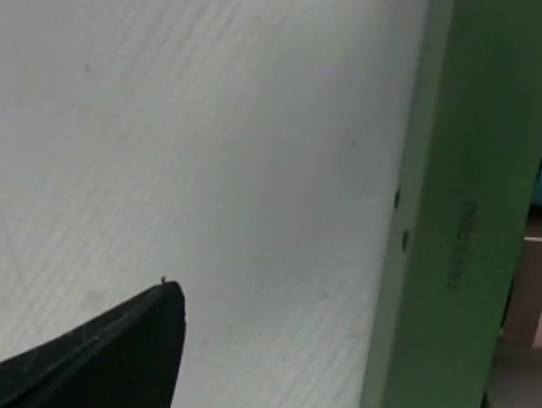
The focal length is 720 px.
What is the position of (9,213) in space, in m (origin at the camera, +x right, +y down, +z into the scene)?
(-0.082, 0.003, 0.243)

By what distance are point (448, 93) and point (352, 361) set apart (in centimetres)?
11.4

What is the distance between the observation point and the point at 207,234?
9.32 inches

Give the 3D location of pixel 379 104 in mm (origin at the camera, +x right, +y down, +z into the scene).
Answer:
(33, -31, 217)

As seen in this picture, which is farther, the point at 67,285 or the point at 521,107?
the point at 67,285

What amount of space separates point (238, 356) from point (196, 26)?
0.360 feet

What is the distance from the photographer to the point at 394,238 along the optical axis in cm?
21.2

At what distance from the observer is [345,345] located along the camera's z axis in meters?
0.243

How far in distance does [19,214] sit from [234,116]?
0.077 metres

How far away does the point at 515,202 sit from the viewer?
0.169 meters

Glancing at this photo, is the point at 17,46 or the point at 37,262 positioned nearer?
the point at 17,46

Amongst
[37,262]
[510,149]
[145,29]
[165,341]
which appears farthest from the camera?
[37,262]

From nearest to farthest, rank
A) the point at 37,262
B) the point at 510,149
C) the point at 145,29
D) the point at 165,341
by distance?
the point at 165,341 < the point at 510,149 < the point at 145,29 < the point at 37,262

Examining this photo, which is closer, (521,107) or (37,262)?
(521,107)

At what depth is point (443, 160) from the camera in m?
0.169

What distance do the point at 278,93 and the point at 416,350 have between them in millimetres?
88

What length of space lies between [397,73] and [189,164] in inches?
2.78

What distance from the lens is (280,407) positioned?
9.94 inches

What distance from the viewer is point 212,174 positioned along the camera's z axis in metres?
0.231

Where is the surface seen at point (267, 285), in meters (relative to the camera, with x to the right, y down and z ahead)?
(-0.001, 0.027, 0.240)

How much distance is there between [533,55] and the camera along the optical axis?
159 mm

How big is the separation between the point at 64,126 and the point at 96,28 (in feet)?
0.105

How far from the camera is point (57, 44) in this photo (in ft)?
0.737
